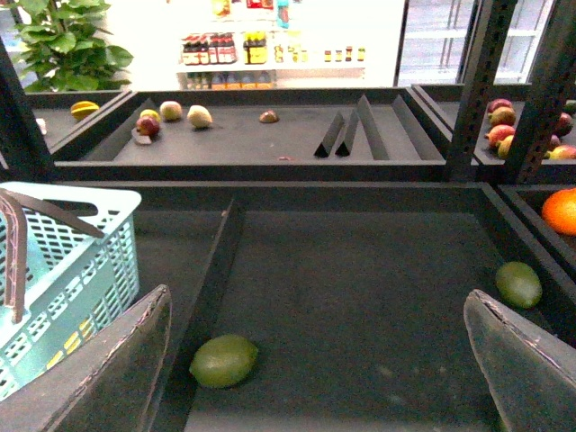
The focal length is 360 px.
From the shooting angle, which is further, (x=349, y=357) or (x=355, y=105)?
(x=355, y=105)

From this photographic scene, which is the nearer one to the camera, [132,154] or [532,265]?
[532,265]

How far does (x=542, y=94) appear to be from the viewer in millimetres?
725

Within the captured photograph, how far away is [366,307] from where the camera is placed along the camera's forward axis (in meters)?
0.620

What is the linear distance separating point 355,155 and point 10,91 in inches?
36.04

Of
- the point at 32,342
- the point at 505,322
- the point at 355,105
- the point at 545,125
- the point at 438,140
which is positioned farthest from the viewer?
the point at 355,105

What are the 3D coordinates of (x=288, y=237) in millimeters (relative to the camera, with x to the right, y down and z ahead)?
(0, 37, 793)

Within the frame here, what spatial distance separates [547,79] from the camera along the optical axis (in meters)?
0.707

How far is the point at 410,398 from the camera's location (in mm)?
485

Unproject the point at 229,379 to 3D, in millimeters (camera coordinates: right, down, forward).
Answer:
(-80, 214, 479)

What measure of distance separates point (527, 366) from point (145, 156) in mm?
1229

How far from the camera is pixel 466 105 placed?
2.484 ft

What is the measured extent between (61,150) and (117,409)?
1.223 meters

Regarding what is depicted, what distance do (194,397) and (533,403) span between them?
0.493 m

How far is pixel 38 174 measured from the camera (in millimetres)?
942

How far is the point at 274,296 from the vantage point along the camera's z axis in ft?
2.110

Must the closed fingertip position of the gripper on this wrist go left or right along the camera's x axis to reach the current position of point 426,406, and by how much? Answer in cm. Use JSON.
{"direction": "right", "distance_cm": 17.6}

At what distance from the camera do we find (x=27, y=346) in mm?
383

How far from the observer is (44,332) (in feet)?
1.315

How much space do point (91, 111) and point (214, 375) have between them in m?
1.377

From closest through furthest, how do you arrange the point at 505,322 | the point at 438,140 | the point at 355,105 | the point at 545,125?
1. the point at 505,322
2. the point at 545,125
3. the point at 438,140
4. the point at 355,105

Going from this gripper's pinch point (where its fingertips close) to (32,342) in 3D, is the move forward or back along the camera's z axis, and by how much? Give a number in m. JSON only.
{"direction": "forward", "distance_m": 0.284}

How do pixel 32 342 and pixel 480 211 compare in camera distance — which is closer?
pixel 32 342

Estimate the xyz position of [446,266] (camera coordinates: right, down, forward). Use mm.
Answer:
(312, 92, 702)

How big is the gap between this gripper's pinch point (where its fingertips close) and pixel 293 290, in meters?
0.565

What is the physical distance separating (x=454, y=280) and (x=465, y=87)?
1.332 feet

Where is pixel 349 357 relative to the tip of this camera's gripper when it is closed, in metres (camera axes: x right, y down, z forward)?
(0.084, 0.185, 0.438)
